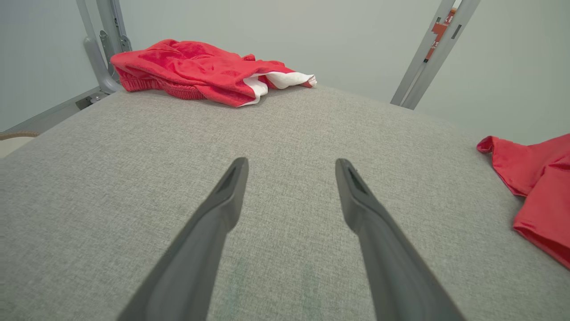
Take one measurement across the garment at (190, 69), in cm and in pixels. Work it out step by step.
True size: about 25.8 cm
Edges: (111, 58), (292, 85)
Apparent size = sqrt((292 - 111)^2 + (85 - 58)^2) = 183 px
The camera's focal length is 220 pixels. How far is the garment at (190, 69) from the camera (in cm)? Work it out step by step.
Depth = focal length * true size / apparent size = 220 * 25.8 / 183 = 31.0 cm
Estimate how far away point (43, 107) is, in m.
0.604
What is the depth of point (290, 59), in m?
0.696
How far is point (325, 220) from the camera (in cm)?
18.4
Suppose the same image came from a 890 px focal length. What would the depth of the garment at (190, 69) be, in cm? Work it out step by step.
Depth = focal length * true size / apparent size = 890 * 25.8 / 183 = 125.5 cm
